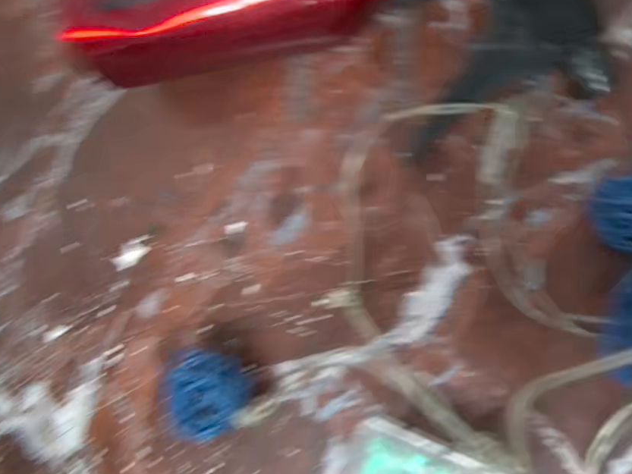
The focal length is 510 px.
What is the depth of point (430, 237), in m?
0.190
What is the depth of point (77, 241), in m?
0.232
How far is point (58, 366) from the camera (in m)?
0.230
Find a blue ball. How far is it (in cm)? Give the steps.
Location: (207, 384)
Edges: (165, 379), (238, 410)
Size in the image = √((238 - 165)² + (410 - 379)²) = 79 px
Actual size ≈ 3.1 cm
Depth = focal length × actual size / size in the image = 510 × 3.1 / 79 = 20.0 cm
